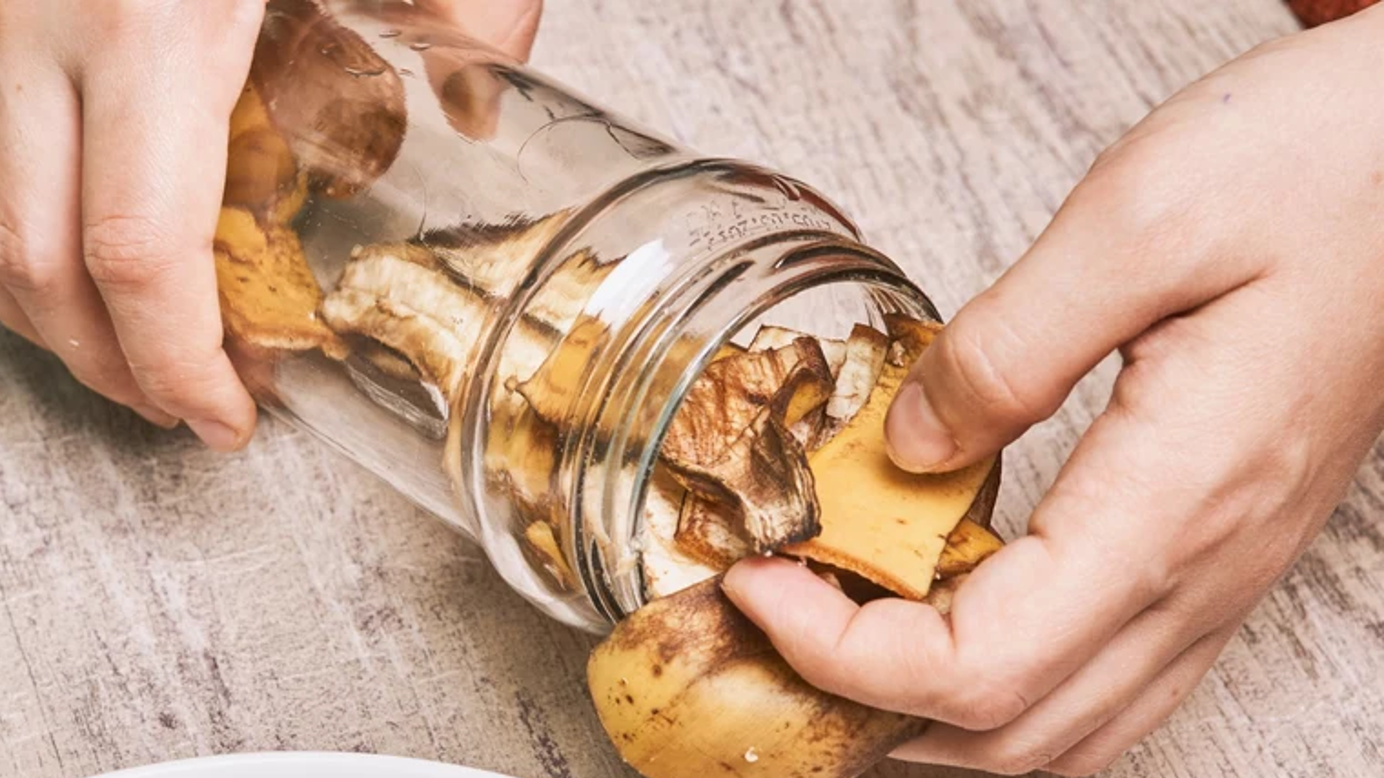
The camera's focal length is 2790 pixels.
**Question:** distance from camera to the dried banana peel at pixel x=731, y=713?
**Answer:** 0.478 m

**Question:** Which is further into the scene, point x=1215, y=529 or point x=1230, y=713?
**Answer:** Point x=1230, y=713

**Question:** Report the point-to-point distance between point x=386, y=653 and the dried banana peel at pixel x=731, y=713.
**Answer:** 0.116 m

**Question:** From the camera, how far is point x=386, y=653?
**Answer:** 0.575 m

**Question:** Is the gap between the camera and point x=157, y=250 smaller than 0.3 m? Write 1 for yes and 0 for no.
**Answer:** 0

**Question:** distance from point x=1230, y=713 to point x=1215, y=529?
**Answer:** 0.095 m

